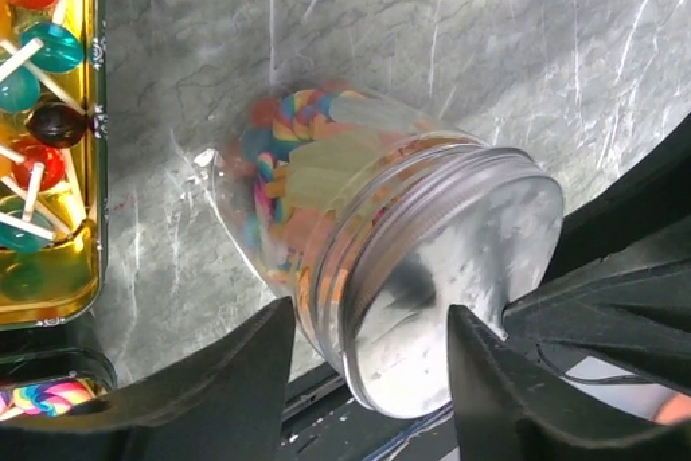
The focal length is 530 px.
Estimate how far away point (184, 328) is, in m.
0.232
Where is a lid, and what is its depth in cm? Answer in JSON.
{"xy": [471, 237], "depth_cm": 14.1}
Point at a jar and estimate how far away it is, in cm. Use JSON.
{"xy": [375, 214], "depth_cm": 13.5}
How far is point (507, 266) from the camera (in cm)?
16.1
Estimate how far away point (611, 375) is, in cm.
49.4
